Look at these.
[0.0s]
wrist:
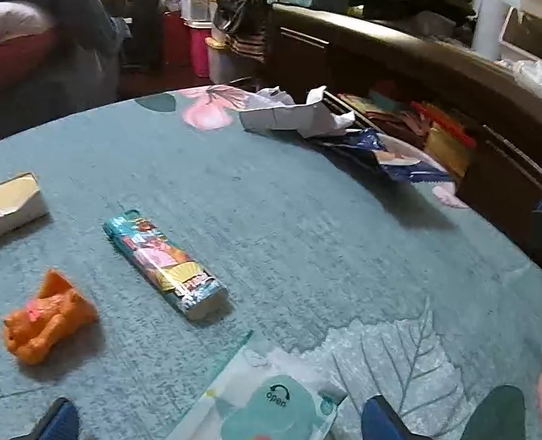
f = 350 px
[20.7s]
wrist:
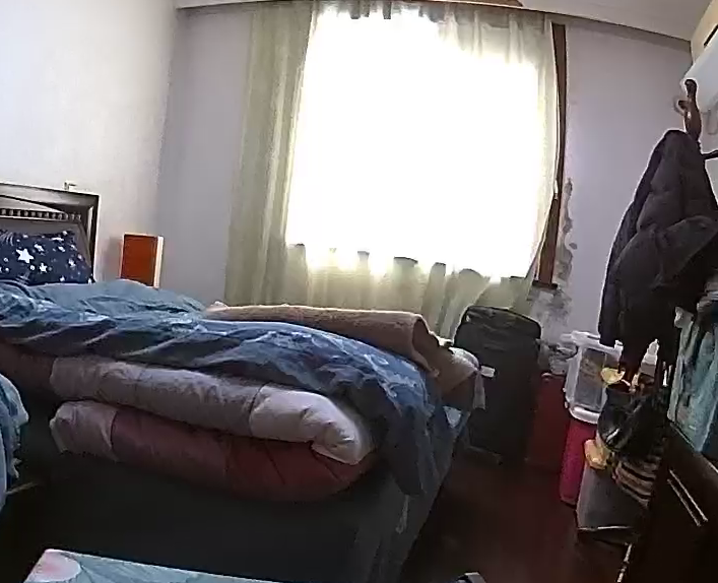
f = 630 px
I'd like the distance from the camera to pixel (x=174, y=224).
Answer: Around 376.3 centimeters.
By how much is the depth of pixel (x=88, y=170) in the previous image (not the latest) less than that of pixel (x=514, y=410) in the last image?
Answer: 278.2 centimeters.
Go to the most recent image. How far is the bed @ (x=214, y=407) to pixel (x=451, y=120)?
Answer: Around 285.1 centimeters.
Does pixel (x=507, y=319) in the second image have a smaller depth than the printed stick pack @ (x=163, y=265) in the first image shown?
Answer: No.
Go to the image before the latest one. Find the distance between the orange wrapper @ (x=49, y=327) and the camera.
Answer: Around 11.1 centimeters.
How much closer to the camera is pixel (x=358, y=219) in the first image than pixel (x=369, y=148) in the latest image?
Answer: 328.9 centimeters.
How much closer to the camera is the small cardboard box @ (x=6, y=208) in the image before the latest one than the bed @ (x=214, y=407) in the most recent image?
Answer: 75.2 centimeters.
